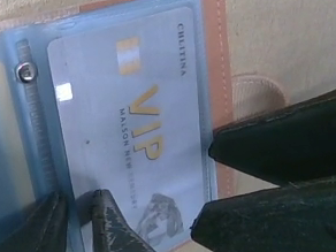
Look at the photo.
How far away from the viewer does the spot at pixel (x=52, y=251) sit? Somewhere near 9.7 centimeters.
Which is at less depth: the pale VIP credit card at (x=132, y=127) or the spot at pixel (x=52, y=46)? The spot at pixel (x=52, y=46) is the nearer one.
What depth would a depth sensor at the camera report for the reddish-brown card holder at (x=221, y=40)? 17.8 centimeters.
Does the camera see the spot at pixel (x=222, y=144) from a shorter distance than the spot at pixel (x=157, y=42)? No
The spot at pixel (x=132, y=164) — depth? Maybe 15.4 centimeters.
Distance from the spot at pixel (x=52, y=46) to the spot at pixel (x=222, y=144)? Just about 7.7 centimeters.
